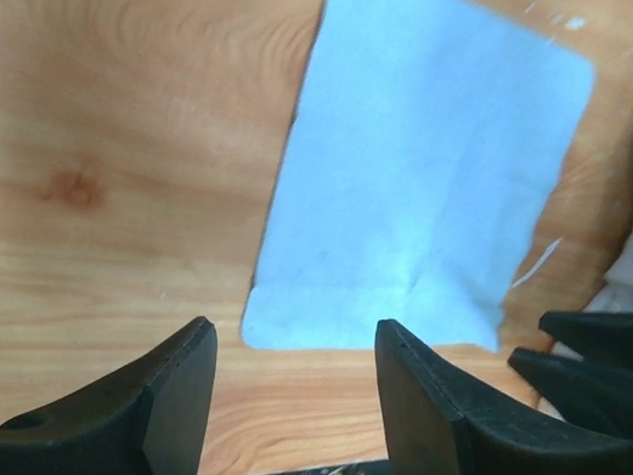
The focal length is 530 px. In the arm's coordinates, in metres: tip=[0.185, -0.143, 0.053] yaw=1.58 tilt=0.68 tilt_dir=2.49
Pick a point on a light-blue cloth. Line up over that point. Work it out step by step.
Light-blue cloth: at (444, 99)
Where the gripper would land: (243, 275)
Gap right in the image ≈ 0.079 m
Gap up in the image ≈ 0.059 m
Image right, in the arm's axes = (cos(yaw), sin(yaw)) = (cos(1.58), sin(1.58)) = (-0.009, 1.000)
Image up, in the arm's axes = (-sin(yaw), cos(yaw)) = (-1.000, -0.009)
Move = gap right · image right + gap up · image up = 0.079 · (-0.009, 1.000) + 0.059 · (-1.000, -0.009) = (-0.060, 0.078) m
Target = tip + move = (0.185, -0.143) + (-0.060, 0.078) = (0.125, -0.065) m
Distance to move = √((-0.060)² + 0.078²) = 0.098 m
Lined up to begin with (within 0.02 m)? 0.098 ≥ 0.02, so no
